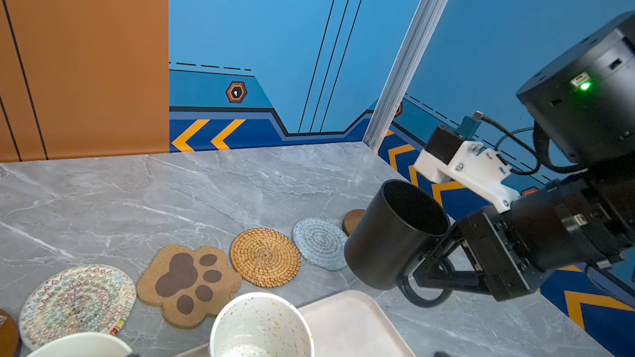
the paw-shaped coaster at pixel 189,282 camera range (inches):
15
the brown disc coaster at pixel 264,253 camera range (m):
0.44
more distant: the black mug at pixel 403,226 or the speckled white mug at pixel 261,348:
speckled white mug
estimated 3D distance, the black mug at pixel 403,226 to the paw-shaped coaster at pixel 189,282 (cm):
27
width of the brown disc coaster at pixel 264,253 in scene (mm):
103
